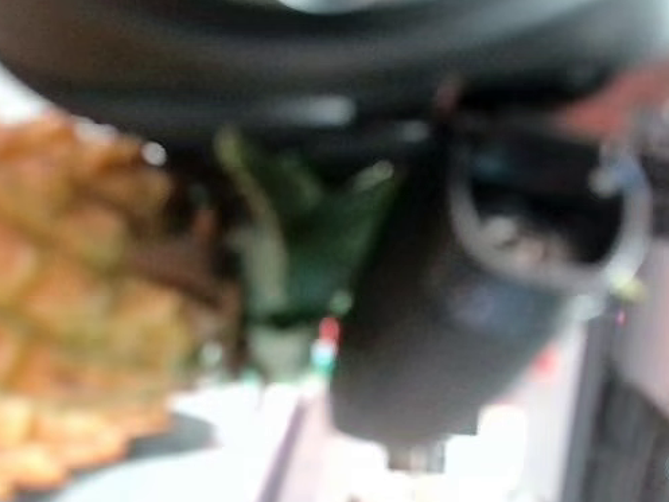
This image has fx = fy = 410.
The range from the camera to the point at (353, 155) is 6.8 cm.
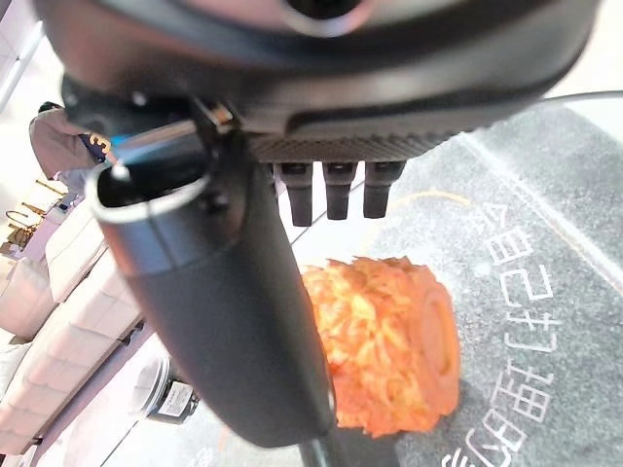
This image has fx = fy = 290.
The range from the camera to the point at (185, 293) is 4.9 cm.
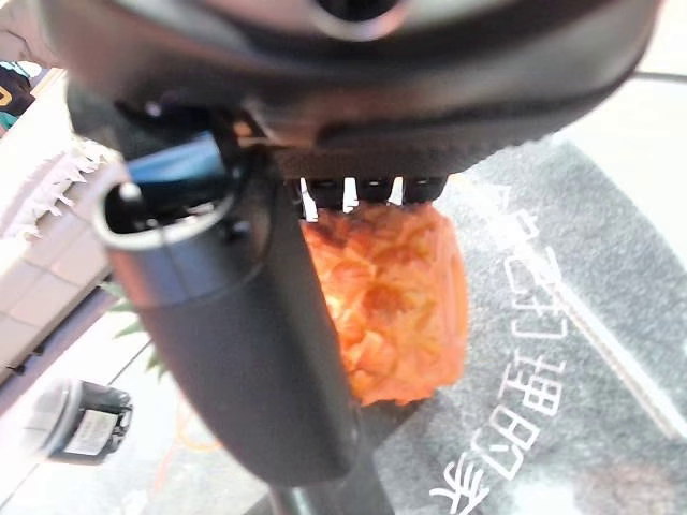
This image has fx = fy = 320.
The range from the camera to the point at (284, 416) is 6.3 cm.
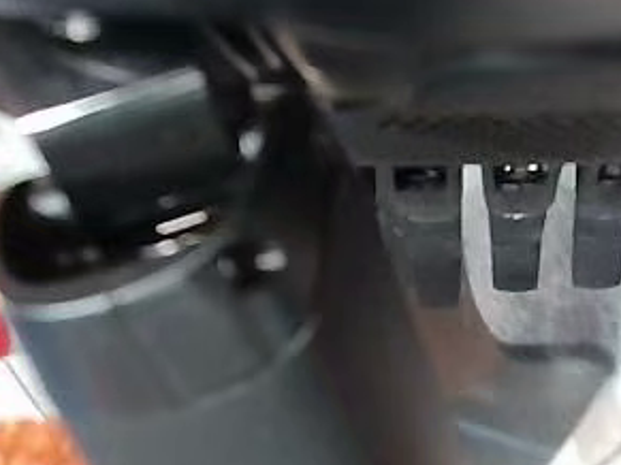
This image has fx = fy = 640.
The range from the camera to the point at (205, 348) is 5.3 cm.
